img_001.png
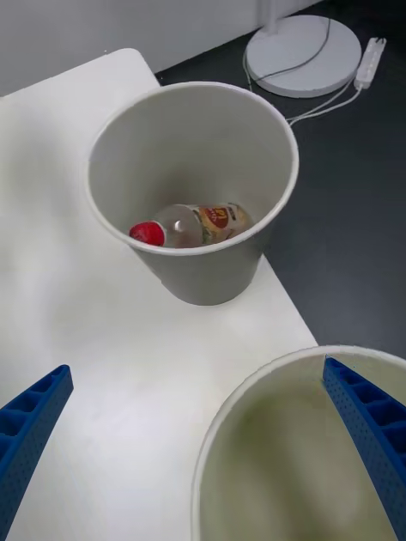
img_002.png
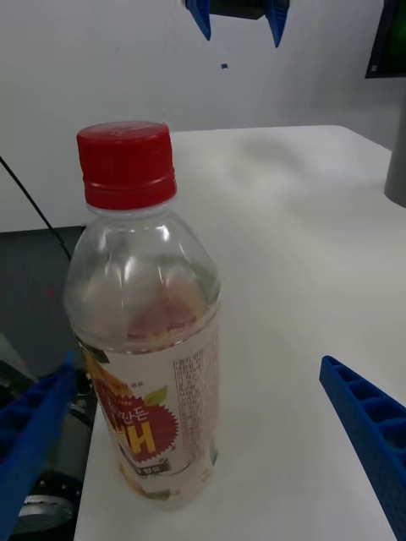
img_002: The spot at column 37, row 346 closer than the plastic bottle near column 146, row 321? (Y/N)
N

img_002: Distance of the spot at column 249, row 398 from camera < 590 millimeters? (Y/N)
Y

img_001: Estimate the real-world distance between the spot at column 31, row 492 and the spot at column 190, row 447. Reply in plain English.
That's roughly 214 millimeters.

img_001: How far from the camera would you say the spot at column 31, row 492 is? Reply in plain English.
427 millimeters from the camera.

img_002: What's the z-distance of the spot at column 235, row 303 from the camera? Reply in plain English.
351 millimeters, roughly.

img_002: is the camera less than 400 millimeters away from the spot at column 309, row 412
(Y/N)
Y

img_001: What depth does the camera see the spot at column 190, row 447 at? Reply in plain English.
Depth: 435 millimeters.

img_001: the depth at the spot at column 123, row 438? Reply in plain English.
It's 447 millimeters away.

